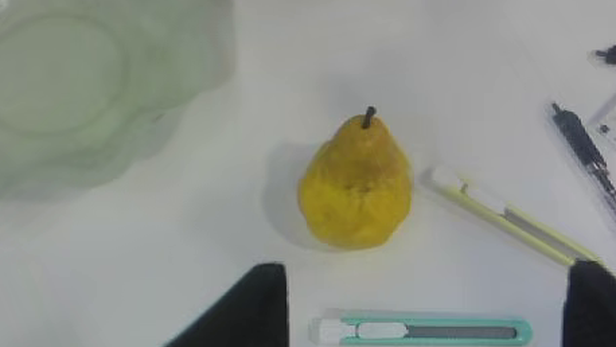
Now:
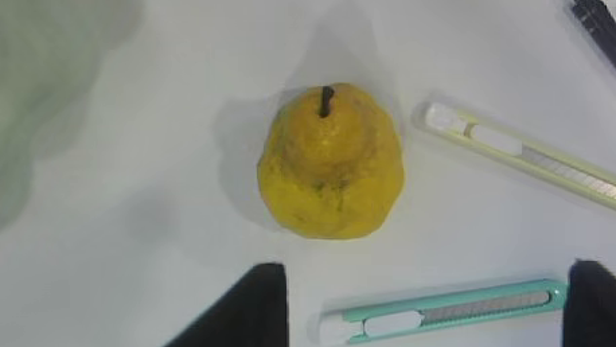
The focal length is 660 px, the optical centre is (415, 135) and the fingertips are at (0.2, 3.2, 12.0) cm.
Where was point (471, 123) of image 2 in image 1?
[467, 183]
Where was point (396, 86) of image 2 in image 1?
[411, 152]
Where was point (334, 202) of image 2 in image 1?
[357, 202]
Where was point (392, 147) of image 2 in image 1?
[405, 180]
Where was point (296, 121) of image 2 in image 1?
[343, 130]
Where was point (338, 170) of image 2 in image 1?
[366, 175]
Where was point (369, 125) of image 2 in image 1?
[392, 152]
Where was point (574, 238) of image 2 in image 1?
[540, 291]
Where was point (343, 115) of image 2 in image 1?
[378, 132]
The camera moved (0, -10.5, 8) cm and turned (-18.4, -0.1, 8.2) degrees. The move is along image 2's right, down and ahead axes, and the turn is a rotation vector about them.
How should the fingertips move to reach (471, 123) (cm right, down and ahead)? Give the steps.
Match in image 1: (467, 183)
Lens distortion: small
With the camera's turn undone = (467, 183) rotated by (18.4, 0.1, -8.2) degrees = (461, -40)
Disparity in y = -40 - 123 = -163 px
Pixels from centre = -40 - 135 = -175 px
Depth = (focal length × move down - pixels from centre × move ahead) / disparity = (660 × (-10.5) - (-175) × 8) / (-163) = (-6930 - (-1400)) / (-163) = -5530 / (-163) = 33.9 cm
Right of the camera = (x - centre x) × depth / focal length = (471 - 415) × 33.9 / 660 = 2.9 cm
Down from the camera = (y - centre y) × depth / focal length = (123 - 135) × 33.9 / 660 = -0.6 cm
From the fingertips = (right, down, depth) - fingertips = (2.9, -0.6, 33.9) - (0.2, 3.2, 12.0) = (2.7, -3.8, 21.9) cm
Would the fingertips close on that exact spot? no
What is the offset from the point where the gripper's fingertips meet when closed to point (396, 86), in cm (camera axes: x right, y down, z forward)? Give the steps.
Match in image 1: (411, 152)
Lens distortion: small
With the camera's turn undone = (411, 152) rotated by (18.4, 0.1, -8.2) degrees = (399, -65)
Disparity in y = -65 - 86 = -151 px
Pixels from centre = -65 - 135 = -200 px
Depth = (focal length × move down - pixels from centre × move ahead) / disparity = (660 × (-10.5) - (-200) × 8) / (-151) = (-6930 - (-1600)) / (-151) = -5330 / (-151) = 35.3 cm
Right of the camera = (x - centre x) × depth / focal length = (396 - 415) × 35.3 / 660 = -1.0 cm
Down from the camera = (y - centre y) × depth / focal length = (86 - 135) × 35.3 / 660 = -2.6 cm
From the fingertips = (right, down, depth) - fingertips = (-1.0, -2.6, 35.3) - (0.2, 3.2, 12.0) = (-1.2, -5.8, 23.3) cm
Would the fingertips close on that exact spot? no
